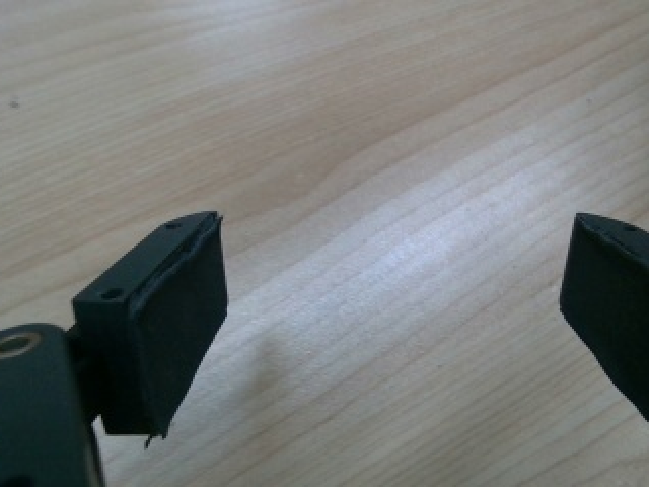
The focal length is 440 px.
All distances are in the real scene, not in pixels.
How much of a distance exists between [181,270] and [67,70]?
0.14m

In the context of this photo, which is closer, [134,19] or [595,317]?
[595,317]

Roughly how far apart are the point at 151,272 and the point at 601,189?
15.4 cm

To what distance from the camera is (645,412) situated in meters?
0.07

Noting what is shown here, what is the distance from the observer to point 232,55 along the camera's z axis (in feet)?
0.60

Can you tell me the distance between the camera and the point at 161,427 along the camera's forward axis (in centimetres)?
7.5

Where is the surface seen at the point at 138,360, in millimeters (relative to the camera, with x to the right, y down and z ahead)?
(-28, 18, 71)

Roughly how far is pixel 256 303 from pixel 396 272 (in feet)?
0.15

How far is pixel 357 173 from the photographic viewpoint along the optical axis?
0.16m

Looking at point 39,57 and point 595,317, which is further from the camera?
point 39,57

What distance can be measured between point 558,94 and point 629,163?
1.56 inches

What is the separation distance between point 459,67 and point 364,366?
127mm

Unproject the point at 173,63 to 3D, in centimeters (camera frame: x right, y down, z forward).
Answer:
(-6.0, -7.2, 18.2)

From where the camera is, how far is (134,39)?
0.617ft

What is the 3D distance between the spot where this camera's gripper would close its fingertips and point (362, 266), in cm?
3.5

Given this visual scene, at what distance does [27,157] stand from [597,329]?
0.19 m

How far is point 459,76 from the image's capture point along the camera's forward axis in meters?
0.18

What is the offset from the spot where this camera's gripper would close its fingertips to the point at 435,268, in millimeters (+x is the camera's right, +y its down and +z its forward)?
(16, 6, 33)

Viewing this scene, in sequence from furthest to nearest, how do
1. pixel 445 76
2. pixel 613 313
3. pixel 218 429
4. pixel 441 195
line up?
1. pixel 445 76
2. pixel 441 195
3. pixel 218 429
4. pixel 613 313

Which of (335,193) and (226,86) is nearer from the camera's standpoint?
(335,193)

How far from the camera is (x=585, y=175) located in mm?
155

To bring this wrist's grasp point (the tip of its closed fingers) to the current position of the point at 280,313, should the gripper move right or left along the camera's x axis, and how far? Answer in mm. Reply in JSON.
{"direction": "left", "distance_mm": 34}

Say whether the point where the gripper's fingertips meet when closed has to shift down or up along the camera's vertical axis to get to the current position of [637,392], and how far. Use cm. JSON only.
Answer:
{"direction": "down", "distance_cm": 2.6}

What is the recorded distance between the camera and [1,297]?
5.68 inches

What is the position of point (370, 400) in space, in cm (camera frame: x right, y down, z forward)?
(1.3, 4.6, 12.7)

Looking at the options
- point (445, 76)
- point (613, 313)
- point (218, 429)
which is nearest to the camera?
point (613, 313)

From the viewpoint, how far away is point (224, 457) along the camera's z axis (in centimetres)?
12.3
